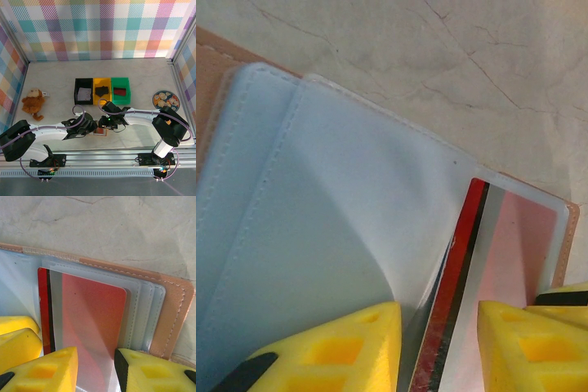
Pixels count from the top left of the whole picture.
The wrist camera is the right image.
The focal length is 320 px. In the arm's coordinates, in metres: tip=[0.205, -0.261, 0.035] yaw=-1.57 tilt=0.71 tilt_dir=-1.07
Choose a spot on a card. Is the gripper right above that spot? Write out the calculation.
Card: at (461, 245)
Spot straight below the gripper: (424, 308)
Gap right in the image ≈ 0.015 m
Gap up in the image ≈ 0.018 m
Image right, in the arm's axes = (cos(yaw), sin(yaw)) = (cos(-1.57), sin(-1.57)) = (0.001, -1.000)
Image up, in the arm's axes = (-sin(yaw), cos(yaw)) = (1.000, 0.001)
Move = gap right × image right + gap up × image up = 0.015 × (0.001, -1.000) + 0.018 × (1.000, 0.001) = (0.018, -0.015) m
New position = tip + move = (0.205, -0.261) + (0.018, -0.015) = (0.223, -0.276) m
Distance to move = √(0.018² + (-0.015)²) = 0.023 m
Lined up (within 0.02 m)? 0.023 ≥ 0.02, so no
